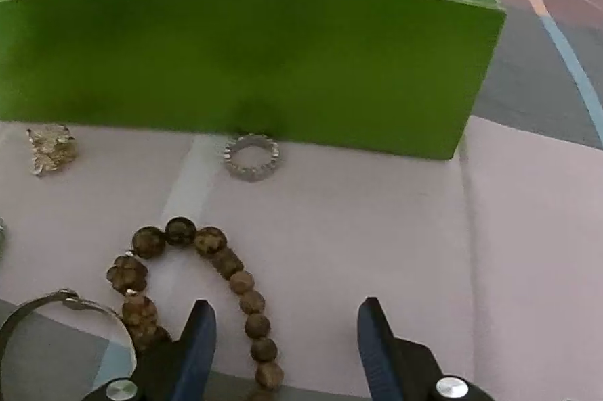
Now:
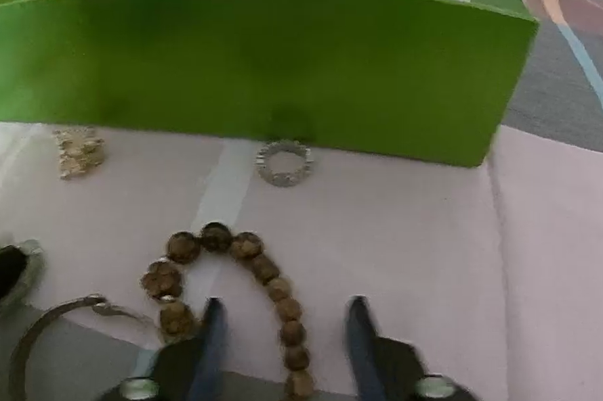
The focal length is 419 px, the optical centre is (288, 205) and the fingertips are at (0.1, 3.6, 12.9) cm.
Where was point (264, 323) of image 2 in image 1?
[229, 316]
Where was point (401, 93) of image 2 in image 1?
[368, 86]
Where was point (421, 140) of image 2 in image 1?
[392, 133]
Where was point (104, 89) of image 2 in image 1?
[79, 87]
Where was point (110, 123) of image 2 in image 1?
[84, 120]
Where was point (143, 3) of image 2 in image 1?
[119, 0]
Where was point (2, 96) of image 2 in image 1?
out of view
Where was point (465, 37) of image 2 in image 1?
[435, 29]
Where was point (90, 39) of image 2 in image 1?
[66, 37]
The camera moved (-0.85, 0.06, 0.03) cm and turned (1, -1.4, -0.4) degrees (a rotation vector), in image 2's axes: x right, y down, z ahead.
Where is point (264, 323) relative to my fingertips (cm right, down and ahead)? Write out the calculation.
Match in image 1: (229, 316)
Lens distortion: small
With the camera's turn undone = (229, 316) rotated by (-1, 1.4, 0.4) degrees = (238, 323)
Disparity in x = 238 - 264 = -26 px
Pixels from centre = 238 - 288 = -50 px
Depth = (focal length * move right - pixels from centre * move ahead) / disparity = (419 * (-0.85) - (-50) * 0.03) / (-26) = (-356.15 - (-1.5)) / (-26) = -354.65 / (-26) = 13.6 cm
Right of the camera ~ -0.8 cm
Down from the camera ~ 4.0 cm
Offset = (right, down, depth) - fingertips = (-0.8, 4.0, 13.6) - (0.1, 3.6, 12.9) = (-0.9, 0.4, 0.7) cm
Would closing now pinch that exact spot? maybe
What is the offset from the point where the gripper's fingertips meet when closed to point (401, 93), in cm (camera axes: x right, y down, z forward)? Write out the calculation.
Match in image 1: (368, 86)
Lens distortion: too large to triangulate
Estimated depth ~ 14.4 cm
Right of the camera ~ 4.1 cm
Down from the camera ~ -4.1 cm
Offset = (right, down, depth) - fingertips = (4.1, -4.1, 14.4) - (0.1, 3.6, 12.9) = (4.0, -7.7, 1.5) cm
Would closing now pinch that exact spot? no
